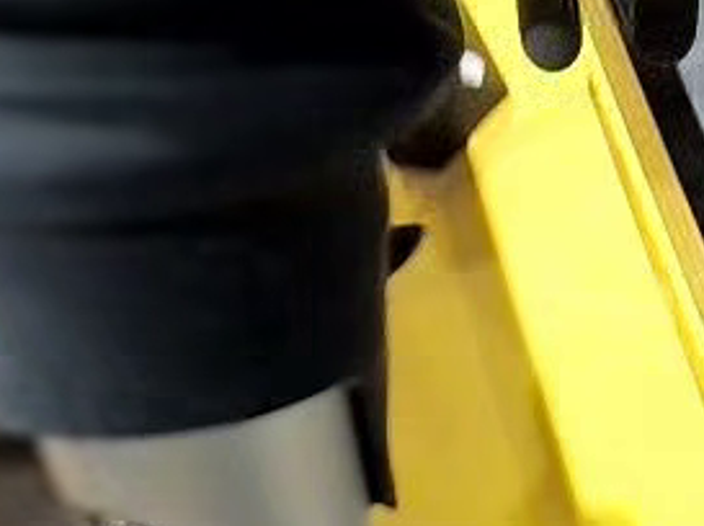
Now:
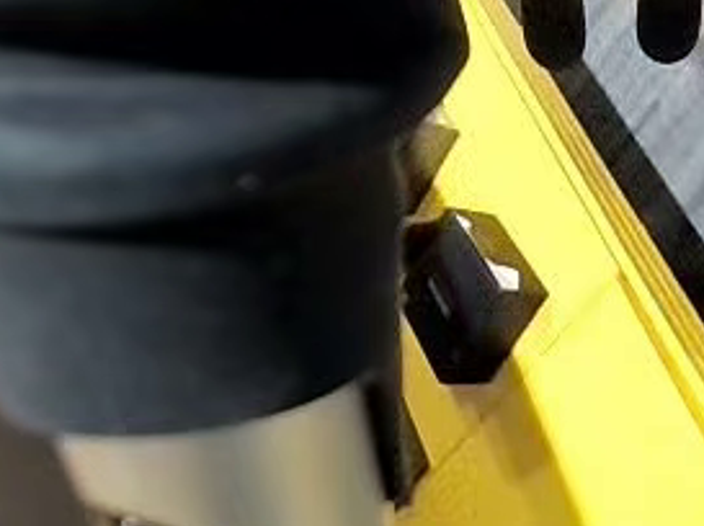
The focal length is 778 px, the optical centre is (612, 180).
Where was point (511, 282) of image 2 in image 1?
[475, 75]
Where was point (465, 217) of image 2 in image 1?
out of view
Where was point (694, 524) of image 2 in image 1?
[624, 331]
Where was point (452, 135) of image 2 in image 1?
out of view
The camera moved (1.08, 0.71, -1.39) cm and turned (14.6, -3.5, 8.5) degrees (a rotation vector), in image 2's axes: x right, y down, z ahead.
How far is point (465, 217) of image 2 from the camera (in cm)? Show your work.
Same point in image 1: out of view, so can't triangulate
Depth by eye ≈ 62.9 cm
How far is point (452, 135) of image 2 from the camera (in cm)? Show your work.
Same point in image 1: out of view, so can't triangulate
Depth by eye ≈ 69.6 cm
